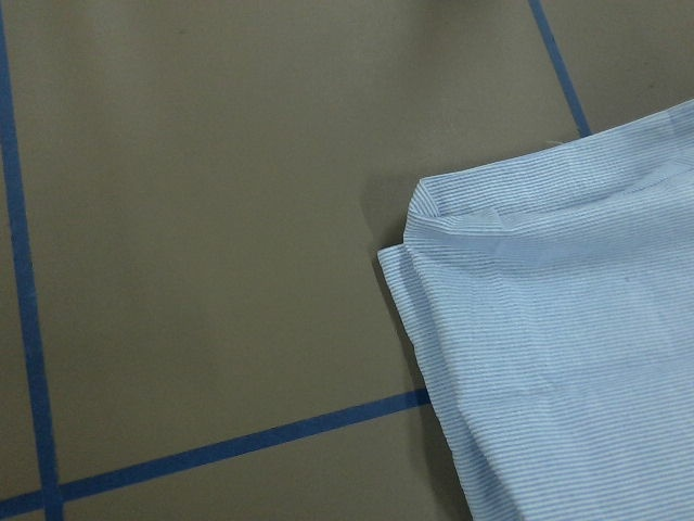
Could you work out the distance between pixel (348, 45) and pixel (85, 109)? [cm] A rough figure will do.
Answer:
Around 19 centimetres, point to point.
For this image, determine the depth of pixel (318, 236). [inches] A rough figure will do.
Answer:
Around 13 inches.
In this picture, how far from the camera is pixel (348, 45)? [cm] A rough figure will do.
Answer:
Roughly 37 centimetres.
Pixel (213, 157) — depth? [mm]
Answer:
I'd say 331 millimetres.
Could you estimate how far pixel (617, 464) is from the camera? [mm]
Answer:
It's roughly 296 millimetres from the lens.
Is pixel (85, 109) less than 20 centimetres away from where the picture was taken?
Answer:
No.
